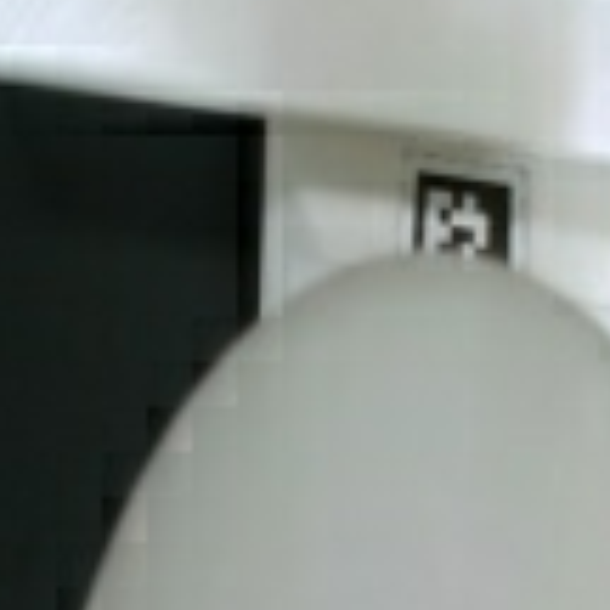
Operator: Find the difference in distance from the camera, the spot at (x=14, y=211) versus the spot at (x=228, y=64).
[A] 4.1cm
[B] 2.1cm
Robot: [A] 4.1cm
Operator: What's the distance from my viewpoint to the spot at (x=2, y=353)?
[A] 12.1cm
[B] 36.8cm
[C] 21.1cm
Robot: [C] 21.1cm
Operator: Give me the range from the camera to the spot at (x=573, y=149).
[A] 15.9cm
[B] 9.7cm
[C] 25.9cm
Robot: [A] 15.9cm
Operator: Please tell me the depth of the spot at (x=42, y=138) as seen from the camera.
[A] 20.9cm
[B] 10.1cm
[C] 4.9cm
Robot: [A] 20.9cm
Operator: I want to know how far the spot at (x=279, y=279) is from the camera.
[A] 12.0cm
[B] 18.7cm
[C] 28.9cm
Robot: [B] 18.7cm
